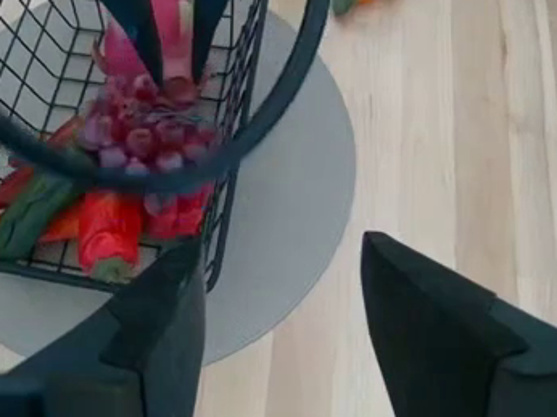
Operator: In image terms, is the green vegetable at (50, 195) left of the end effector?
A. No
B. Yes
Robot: B. Yes
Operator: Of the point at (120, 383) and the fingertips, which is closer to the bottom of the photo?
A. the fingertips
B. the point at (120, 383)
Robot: B. the point at (120, 383)
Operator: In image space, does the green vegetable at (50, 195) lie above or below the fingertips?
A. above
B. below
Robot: A. above
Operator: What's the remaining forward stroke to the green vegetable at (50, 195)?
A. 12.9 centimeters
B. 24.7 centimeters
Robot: B. 24.7 centimeters
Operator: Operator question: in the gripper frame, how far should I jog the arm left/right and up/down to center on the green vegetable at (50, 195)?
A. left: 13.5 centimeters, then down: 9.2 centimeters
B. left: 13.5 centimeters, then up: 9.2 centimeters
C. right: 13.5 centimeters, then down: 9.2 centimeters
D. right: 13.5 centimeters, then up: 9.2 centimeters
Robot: A. left: 13.5 centimeters, then down: 9.2 centimeters
